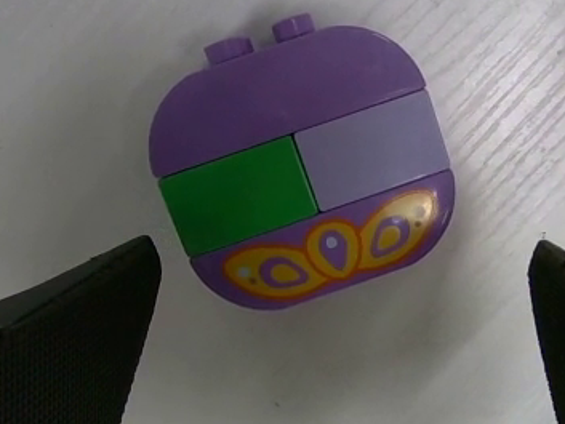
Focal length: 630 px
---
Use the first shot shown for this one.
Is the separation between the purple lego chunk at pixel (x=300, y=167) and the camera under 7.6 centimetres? nope
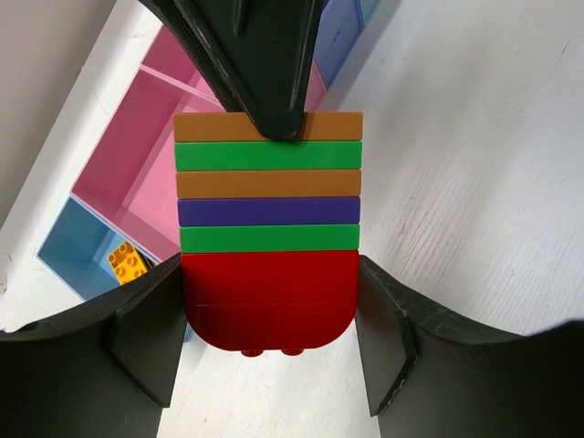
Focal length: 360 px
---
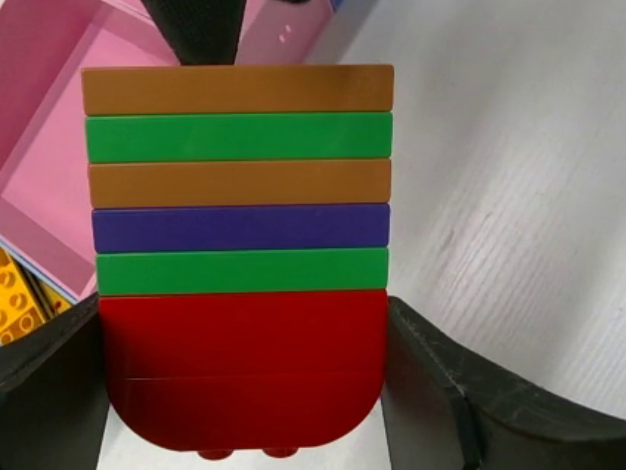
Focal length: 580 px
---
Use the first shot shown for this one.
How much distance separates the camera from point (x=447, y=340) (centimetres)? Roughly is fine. 19 centimetres
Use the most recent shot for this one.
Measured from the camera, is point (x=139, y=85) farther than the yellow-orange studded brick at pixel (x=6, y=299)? nope
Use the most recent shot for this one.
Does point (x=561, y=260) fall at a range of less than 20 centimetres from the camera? nope
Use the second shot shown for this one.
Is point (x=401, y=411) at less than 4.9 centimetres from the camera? nope
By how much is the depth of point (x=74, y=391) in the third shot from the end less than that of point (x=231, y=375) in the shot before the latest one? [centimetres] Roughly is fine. 23 centimetres
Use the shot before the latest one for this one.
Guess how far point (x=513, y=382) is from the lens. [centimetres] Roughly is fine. 5 centimetres
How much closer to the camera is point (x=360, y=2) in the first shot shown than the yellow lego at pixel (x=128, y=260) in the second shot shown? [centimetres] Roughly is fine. 18 centimetres
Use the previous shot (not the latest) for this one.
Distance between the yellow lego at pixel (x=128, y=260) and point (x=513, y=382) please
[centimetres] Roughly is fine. 35 centimetres
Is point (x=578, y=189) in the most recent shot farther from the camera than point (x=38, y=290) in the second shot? nope
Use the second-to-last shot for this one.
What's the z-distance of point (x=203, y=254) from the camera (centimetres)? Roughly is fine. 12 centimetres
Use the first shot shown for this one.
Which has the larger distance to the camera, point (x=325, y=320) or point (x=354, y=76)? point (x=325, y=320)
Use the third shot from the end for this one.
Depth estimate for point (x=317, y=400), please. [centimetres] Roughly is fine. 19 centimetres
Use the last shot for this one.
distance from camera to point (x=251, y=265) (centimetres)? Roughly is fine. 12 centimetres
